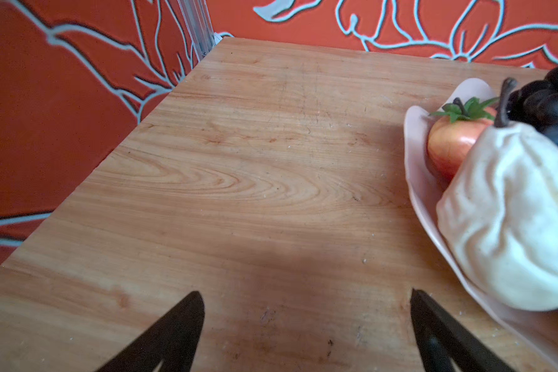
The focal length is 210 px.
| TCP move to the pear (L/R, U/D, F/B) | 92 millimeters to the right / 39 millimeters up / 14 millimeters forward. |
